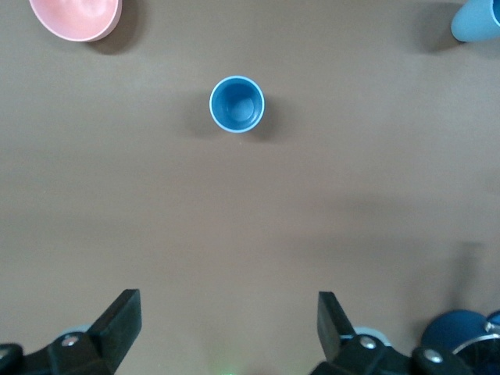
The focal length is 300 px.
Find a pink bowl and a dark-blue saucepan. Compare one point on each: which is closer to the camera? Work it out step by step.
Pink bowl: pixel (76, 16), depth ~ 48.9 cm
Dark-blue saucepan: pixel (457, 332), depth ~ 56.8 cm
Depths: 48.9 < 56.8
Answer: pink bowl
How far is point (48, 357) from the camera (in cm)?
9.7
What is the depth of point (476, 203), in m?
0.568
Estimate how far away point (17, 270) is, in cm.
61.5
